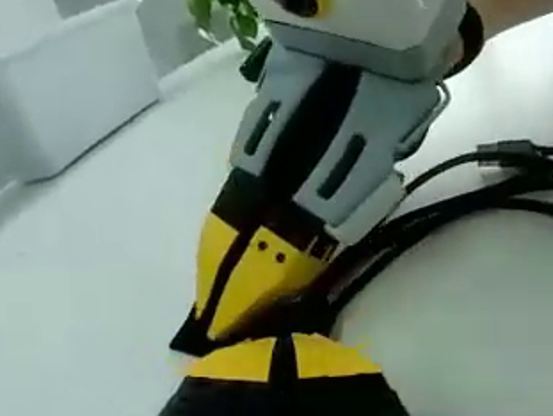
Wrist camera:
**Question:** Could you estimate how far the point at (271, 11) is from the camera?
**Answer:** Around 13.1 cm.

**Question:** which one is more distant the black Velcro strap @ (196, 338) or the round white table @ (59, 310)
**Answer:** The round white table.

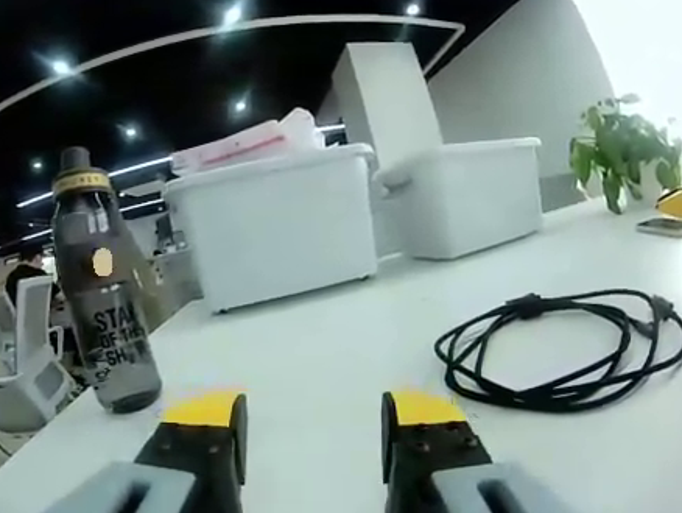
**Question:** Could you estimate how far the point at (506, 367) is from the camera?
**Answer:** Around 21.0 cm.

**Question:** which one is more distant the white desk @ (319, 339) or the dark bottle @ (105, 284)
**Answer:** The white desk.

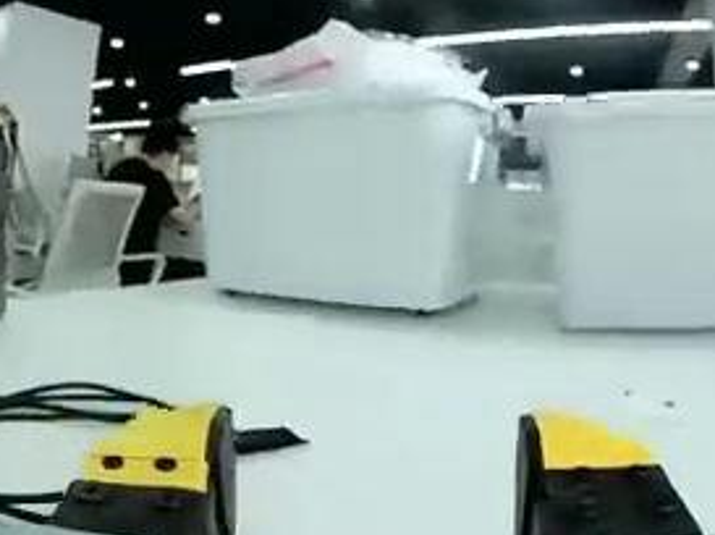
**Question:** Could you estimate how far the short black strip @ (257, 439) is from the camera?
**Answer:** Around 29.0 cm.

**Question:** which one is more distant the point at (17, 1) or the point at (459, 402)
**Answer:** The point at (17, 1).

